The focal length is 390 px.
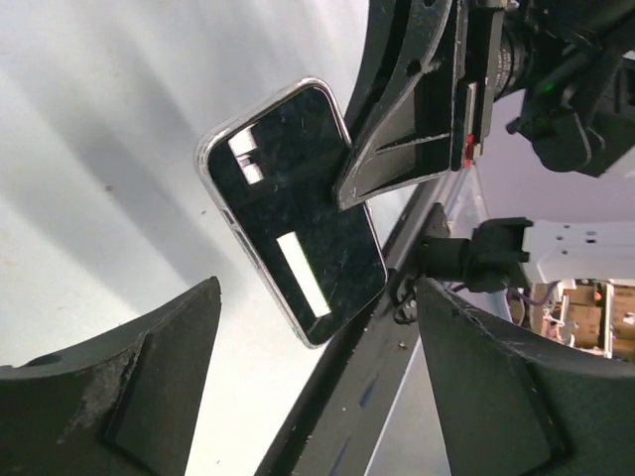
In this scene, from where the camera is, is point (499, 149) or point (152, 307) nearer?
point (152, 307)

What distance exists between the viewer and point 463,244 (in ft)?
1.709

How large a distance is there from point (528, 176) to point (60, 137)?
0.762 m

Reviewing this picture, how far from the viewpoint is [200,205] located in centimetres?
28.5

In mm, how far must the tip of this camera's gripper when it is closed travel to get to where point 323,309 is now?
93

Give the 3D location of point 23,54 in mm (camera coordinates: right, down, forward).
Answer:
(-157, -99, 202)

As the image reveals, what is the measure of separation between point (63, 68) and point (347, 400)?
0.384 m

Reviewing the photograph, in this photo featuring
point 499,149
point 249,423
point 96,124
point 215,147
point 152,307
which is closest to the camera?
point 215,147

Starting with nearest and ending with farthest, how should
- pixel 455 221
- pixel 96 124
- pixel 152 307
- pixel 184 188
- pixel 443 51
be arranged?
1. pixel 443 51
2. pixel 96 124
3. pixel 152 307
4. pixel 184 188
5. pixel 455 221

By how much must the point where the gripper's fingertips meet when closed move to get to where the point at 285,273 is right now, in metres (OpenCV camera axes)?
(-0.018, 0.000, 0.064)

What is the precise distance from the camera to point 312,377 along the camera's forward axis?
1.268 ft

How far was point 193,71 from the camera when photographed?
282mm

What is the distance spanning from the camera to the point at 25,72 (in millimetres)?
203

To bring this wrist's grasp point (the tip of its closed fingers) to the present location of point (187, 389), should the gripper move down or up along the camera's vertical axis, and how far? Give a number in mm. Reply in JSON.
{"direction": "down", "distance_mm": 26}

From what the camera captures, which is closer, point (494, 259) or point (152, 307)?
point (152, 307)

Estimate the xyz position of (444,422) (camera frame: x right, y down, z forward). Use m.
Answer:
(0.037, 0.055, 0.116)

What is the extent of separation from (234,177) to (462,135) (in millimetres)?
131

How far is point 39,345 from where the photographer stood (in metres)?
0.205

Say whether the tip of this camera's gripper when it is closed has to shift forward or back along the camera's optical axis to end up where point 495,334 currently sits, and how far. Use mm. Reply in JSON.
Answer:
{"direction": "back", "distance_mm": 60}

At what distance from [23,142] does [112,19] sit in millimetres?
97

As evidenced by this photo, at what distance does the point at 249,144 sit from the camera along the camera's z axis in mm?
175

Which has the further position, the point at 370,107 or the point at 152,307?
the point at 152,307

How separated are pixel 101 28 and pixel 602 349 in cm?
414.2

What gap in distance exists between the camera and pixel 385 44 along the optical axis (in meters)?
0.208

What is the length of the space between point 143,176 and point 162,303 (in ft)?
0.282

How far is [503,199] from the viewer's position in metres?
0.796

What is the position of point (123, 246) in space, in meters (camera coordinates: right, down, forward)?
(-0.124, 0.003, 0.241)
